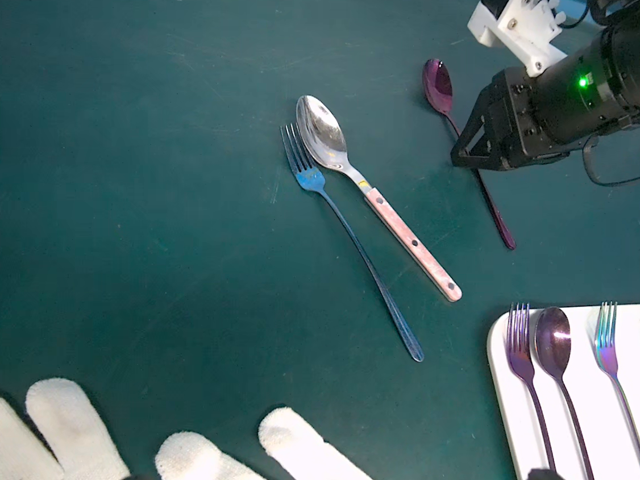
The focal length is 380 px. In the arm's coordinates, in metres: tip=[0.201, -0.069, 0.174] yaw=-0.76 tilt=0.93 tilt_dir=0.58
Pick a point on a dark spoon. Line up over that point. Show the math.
Dark spoon: at (553, 344)
Going straight down, the gripper lands at: (265, 454)
Gap right in the image ≈ 0.227 m
Gap up in the image ≈ 0.073 m
Image right, in the arm's axes = (cos(yaw), sin(yaw)) = (cos(-0.76), sin(-0.76)) = (0.725, -0.689)
Image up, in the arm's axes = (-sin(yaw), cos(yaw)) = (0.689, 0.725)
Move = gap right × image right + gap up × image up = 0.227 × (0.725, -0.689) + 0.073 × (0.689, 0.725) = (0.215, -0.103) m
New position = tip + move = (0.201, -0.069) + (0.215, -0.103) = (0.416, -0.172) m
Distance to move = √(0.215² + (-0.103)²) = 0.238 m
Lined up before the move (within 0.02 m)? 0.238 ≥ 0.02, so no
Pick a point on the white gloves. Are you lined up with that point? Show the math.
White gloves: at (38, 453)
Going straight down, the gripper lands at: (265, 454)
Gap right in the image ≈ -0.122 m
Gap up in the image ≈ 0.002 m
Image right, in the arm's axes = (cos(yaw), sin(yaw)) = (cos(-0.76), sin(-0.76)) = (0.725, -0.689)
Image up, in the arm's axes = (-sin(yaw), cos(yaw)) = (0.689, 0.725)
Move = gap right × image right + gap up × image up = -0.122 × (0.725, -0.689) + 0.002 × (0.689, 0.725) = (-0.087, 0.086) m
New position = tip + move = (0.201, -0.069) + (-0.087, 0.086) = (0.114, 0.017) m
Distance to move = √((-0.087)² + 0.086²) = 0.122 m
Lined up (within 0.02 m)? 0.122 ≥ 0.02, so no
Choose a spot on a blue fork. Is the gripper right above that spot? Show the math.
Blue fork: at (304, 169)
Going straight down, the gripper lands at: (265, 454)
Gap right in the image ≈ 0.016 m
Gap up in the image ≈ 0.203 m
Image right, in the arm's axes = (cos(yaw), sin(yaw)) = (cos(-0.76), sin(-0.76)) = (0.725, -0.689)
Image up, in the arm's axes = (-sin(yaw), cos(yaw)) = (0.689, 0.725)
Move = gap right × image right + gap up × image up = 0.016 × (0.725, -0.689) + 0.203 × (0.689, 0.725) = (0.151, 0.136) m
New position = tip + move = (0.201, -0.069) + (0.151, 0.136) = (0.352, 0.067) m
Distance to move = √(0.151² + 0.136²) = 0.203 m
Lined up (within 0.02 m)? 0.203 ≥ 0.02, so no
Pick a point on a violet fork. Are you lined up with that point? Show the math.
Violet fork: at (520, 341)
Going straight down, the gripper lands at: (265, 454)
Gap right in the image ≈ 0.202 m
Gap up in the image ≈ 0.076 m
Image right, in the arm's axes = (cos(yaw), sin(yaw)) = (cos(-0.76), sin(-0.76)) = (0.725, -0.689)
Image up, in the arm's axes = (-sin(yaw), cos(yaw)) = (0.689, 0.725)
Move = gap right × image right + gap up × image up = 0.202 × (0.725, -0.689) + 0.076 × (0.689, 0.725) = (0.199, -0.084) m
New position = tip + move = (0.201, -0.069) + (0.199, -0.084) = (0.400, -0.153) m
Distance to move = √(0.199² + (-0.084)²) = 0.216 m
Lined up (within 0.02 m)? 0.216 ≥ 0.02, so no
